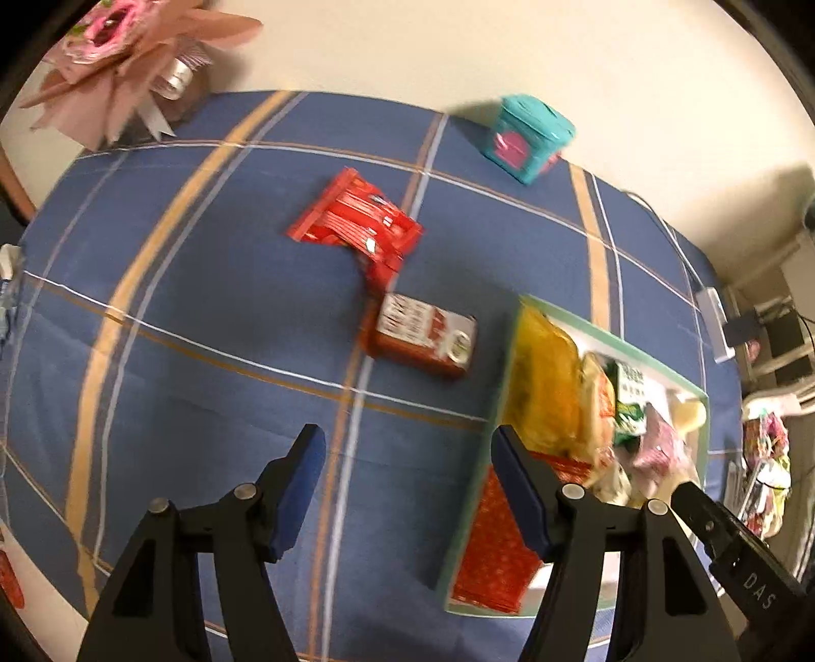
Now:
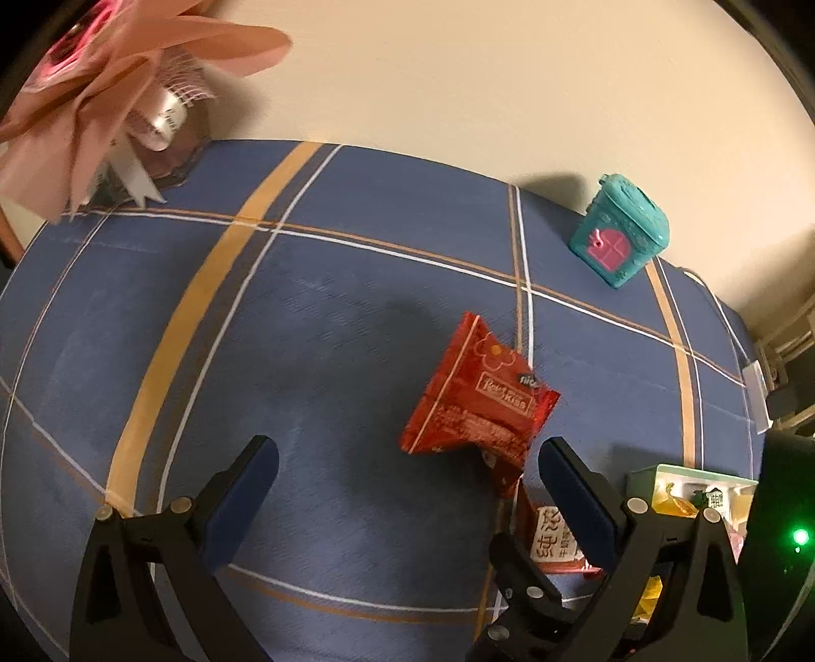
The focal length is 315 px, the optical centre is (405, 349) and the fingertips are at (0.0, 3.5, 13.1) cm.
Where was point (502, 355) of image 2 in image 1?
[363, 186]
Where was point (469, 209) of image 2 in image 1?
[395, 127]
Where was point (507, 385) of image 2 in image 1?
[362, 201]
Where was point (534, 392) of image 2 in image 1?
[382, 206]
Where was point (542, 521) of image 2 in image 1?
[390, 301]
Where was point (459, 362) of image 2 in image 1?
[334, 192]
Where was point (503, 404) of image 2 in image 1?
[361, 211]
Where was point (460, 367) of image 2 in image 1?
[335, 194]
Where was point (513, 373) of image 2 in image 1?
[368, 194]
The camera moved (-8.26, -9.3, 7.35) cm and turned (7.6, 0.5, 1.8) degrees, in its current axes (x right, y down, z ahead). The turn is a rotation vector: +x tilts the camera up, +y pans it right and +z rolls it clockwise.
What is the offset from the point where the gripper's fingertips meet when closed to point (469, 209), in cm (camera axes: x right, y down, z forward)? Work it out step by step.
In image 1: (395, 127)
Lens distortion: too large to triangulate
Estimated depth ≈ 26.5 cm
Right of the camera ≈ 5.9 cm
Down from the camera ≈ -12.9 cm
Offset = (right, down, depth) - fingertips = (5.9, -12.9, 26.5) - (0.0, 3.5, 13.1) = (5.9, -16.4, 13.4) cm
Between the fingers? no
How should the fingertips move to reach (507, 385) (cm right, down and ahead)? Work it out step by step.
In image 1: (362, 201)
Lens distortion: too large to triangulate
Estimated depth ≈ 14.1 cm
Right of the camera ≈ 4.8 cm
Down from the camera ≈ 1.7 cm
Offset = (right, down, depth) - fingertips = (4.8, 1.7, 14.1) - (0.0, 3.5, 13.1) = (4.8, -1.8, 1.0) cm
Between the fingers? maybe
